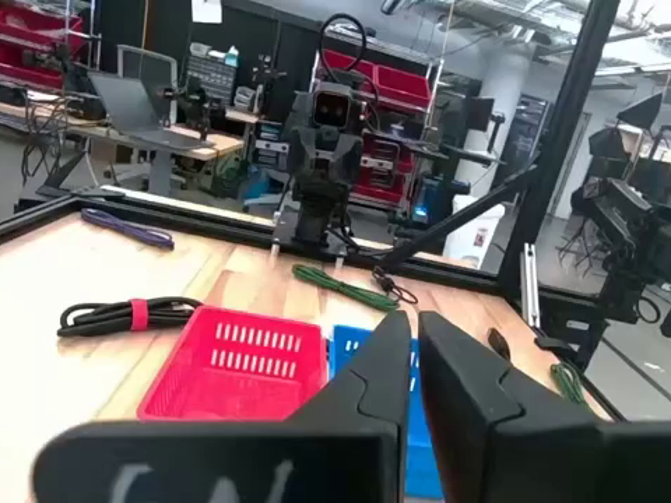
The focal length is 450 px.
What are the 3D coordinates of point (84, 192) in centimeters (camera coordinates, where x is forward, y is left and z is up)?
(77.4, 40.8, 9.7)

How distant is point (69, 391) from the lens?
358mm

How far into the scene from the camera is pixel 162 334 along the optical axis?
0.459m

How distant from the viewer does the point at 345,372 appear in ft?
0.242

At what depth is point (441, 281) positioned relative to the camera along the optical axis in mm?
792

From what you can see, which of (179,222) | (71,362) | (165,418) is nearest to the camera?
(165,418)

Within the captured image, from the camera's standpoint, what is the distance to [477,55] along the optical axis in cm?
463.3

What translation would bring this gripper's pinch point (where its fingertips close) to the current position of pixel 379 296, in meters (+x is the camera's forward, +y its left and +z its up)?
(0.535, -0.044, -0.045)

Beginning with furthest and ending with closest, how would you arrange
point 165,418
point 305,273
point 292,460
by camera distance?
1. point 305,273
2. point 165,418
3. point 292,460

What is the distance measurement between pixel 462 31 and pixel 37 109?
4.105 metres

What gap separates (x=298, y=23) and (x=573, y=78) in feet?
15.265

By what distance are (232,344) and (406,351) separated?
1.166 ft

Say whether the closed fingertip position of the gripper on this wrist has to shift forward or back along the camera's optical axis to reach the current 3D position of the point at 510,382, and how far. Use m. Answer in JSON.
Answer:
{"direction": "back", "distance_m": 0.041}

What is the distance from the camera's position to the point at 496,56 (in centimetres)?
456.9

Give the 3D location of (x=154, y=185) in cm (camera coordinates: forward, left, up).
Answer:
(219.4, 84.0, 31.0)

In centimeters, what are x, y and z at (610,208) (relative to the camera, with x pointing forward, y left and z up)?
(83.7, -53.6, 8.3)

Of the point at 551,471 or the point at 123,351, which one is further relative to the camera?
the point at 123,351

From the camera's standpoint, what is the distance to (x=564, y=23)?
4.407 metres

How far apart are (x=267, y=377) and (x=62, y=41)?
523.0 cm

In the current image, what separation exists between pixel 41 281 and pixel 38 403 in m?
0.206

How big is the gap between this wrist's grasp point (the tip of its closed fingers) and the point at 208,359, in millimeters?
343

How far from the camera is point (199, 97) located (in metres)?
2.526

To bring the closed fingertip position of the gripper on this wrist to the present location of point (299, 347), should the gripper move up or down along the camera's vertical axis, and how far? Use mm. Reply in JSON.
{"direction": "down", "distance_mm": 68}

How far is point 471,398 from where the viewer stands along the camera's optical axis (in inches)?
2.56

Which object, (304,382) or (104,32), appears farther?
(104,32)

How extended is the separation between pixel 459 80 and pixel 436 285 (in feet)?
14.170
